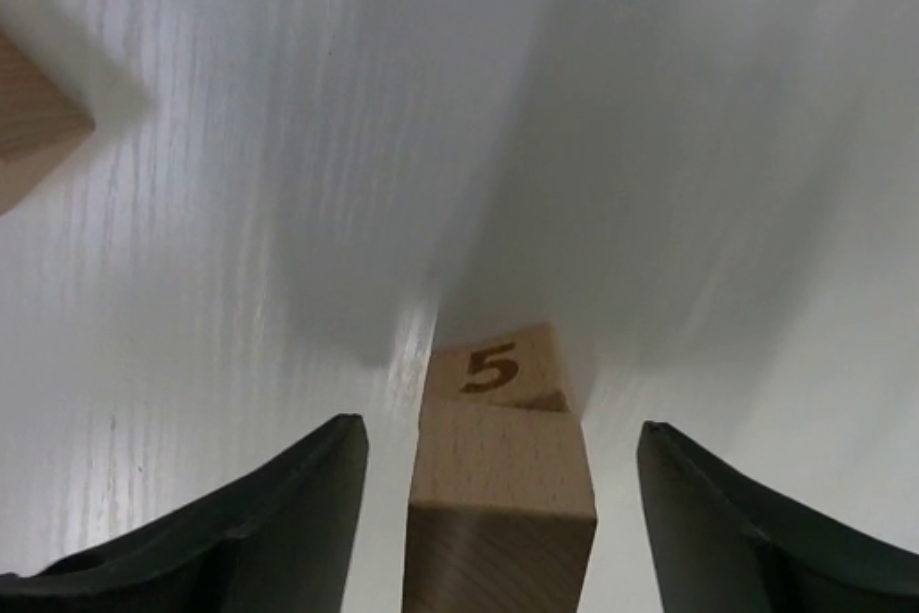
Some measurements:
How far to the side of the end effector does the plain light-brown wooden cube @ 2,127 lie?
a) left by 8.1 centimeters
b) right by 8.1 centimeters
a) left by 8.1 centimeters
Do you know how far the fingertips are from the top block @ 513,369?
1.7 centimeters
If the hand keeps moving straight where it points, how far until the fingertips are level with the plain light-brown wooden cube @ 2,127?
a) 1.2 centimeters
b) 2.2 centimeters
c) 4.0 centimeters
b) 2.2 centimeters
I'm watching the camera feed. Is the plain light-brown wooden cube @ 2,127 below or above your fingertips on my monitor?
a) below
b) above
b) above
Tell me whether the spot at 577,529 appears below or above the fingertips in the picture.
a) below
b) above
a) below
